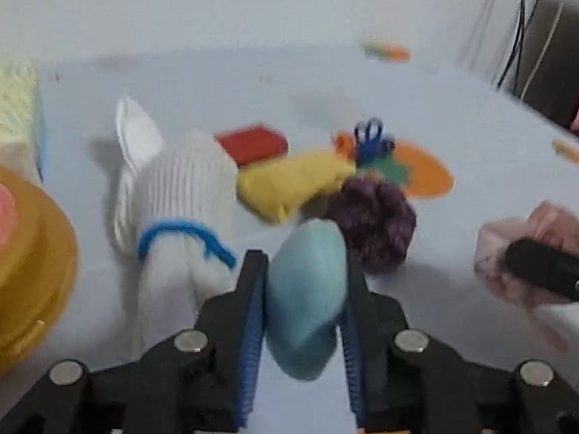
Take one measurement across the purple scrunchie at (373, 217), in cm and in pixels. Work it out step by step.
Actual size ≈ 5.6 cm
Edges: (345, 180), (404, 259)
Apparent size = √((404 - 345)² + (259 - 180)²) = 99 px
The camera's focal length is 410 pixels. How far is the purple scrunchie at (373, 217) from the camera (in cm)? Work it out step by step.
Distance = focal length · actual size / apparent size = 410 · 5.6 / 99 = 23.2 cm
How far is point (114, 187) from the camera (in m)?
0.240
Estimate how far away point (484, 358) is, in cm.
17.7
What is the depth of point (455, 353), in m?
0.074
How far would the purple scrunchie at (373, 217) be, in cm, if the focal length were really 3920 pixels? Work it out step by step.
Distance = focal length · actual size / apparent size = 3920 · 5.6 / 99 = 221.7 cm
